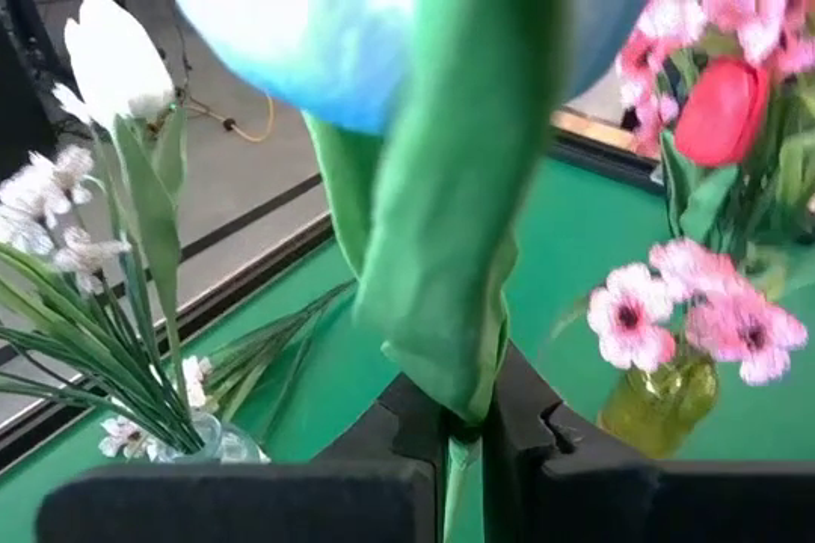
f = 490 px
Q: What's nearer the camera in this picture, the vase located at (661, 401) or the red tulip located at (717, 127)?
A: red tulip
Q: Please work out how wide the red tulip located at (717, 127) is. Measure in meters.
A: 0.029
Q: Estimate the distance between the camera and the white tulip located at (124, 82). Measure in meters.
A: 0.198
